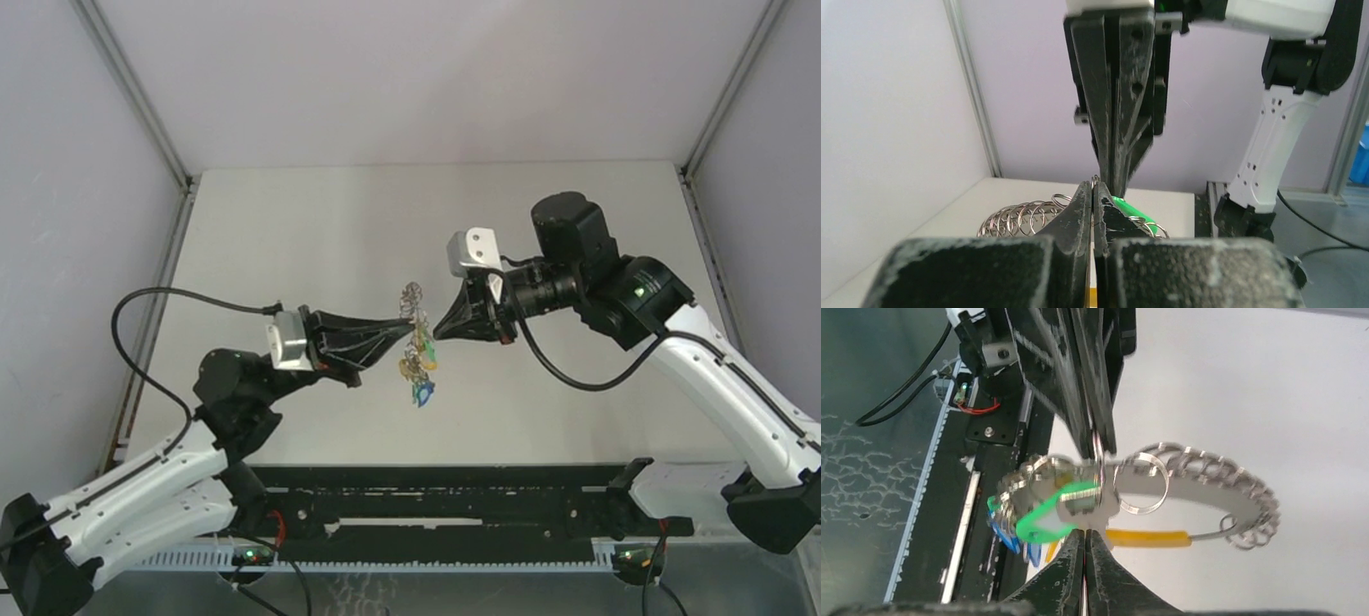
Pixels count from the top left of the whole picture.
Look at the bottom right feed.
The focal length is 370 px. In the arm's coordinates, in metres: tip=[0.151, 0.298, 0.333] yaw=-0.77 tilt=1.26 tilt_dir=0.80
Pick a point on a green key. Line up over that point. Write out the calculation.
Green key: pixel (1043, 516)
Going straight down, the gripper lands at: (1084, 602)
Error right in the image ≈ -0.017 m
Error up in the image ≈ 0.010 m
Image right, in the arm's axes = (cos(yaw), sin(yaw)) = (cos(-0.77), sin(-0.77)) = (0.718, -0.696)
Image up, in the arm's axes = (-sin(yaw), cos(yaw)) = (0.696, 0.718)
Move = error right × image right + error up × image up = -0.017 × (0.718, -0.696) + 0.010 × (0.696, 0.718) = (-0.005, 0.019) m
Target = tip + move = (0.151, 0.298) + (-0.005, 0.019) = (0.146, 0.317) m
Length of the move = √((-0.005)² + 0.019²) = 0.01965 m
Lined up before moving (within 0.02 m)? 0.01965 < 0.02, so yes
